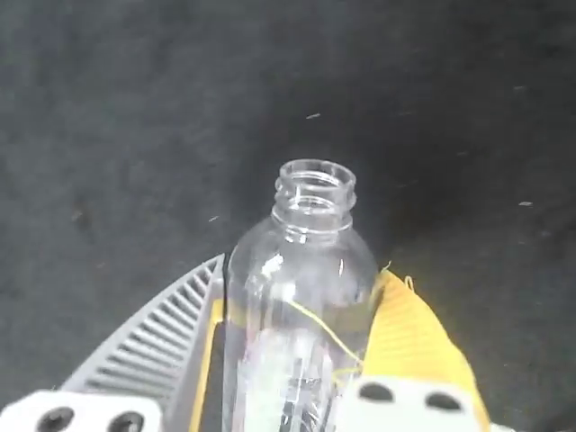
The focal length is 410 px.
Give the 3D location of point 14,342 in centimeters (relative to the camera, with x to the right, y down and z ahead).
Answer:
(-10.4, 5.3, 16.2)

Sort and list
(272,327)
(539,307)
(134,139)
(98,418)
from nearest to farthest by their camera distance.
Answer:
(98,418)
(272,327)
(134,139)
(539,307)

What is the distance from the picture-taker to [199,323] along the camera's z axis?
0.101 m

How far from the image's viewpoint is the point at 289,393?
0.110m

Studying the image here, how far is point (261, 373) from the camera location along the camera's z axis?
0.111 meters

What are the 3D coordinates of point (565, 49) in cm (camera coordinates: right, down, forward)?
(8.2, -4.6, 11.6)

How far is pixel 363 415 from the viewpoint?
0.071 metres

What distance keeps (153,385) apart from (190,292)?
0.032 metres

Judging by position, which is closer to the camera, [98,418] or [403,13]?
[98,418]

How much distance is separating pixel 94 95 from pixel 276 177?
0.060 meters

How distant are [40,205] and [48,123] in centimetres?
2.9

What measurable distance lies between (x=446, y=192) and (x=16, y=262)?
15.1 cm

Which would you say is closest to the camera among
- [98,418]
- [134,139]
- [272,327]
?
[98,418]

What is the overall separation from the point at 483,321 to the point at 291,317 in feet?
0.300

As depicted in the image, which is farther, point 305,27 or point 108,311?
point 108,311

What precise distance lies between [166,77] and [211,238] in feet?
0.178

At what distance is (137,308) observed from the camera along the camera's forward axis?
0.507ft

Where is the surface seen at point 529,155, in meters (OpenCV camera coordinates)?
(0.079, -0.017, 0.128)

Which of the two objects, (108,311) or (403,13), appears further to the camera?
(108,311)

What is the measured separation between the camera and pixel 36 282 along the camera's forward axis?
15.0 centimetres

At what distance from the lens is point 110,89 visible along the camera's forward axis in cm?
12.2

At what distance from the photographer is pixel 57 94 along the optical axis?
0.401 feet

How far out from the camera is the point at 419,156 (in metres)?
0.129
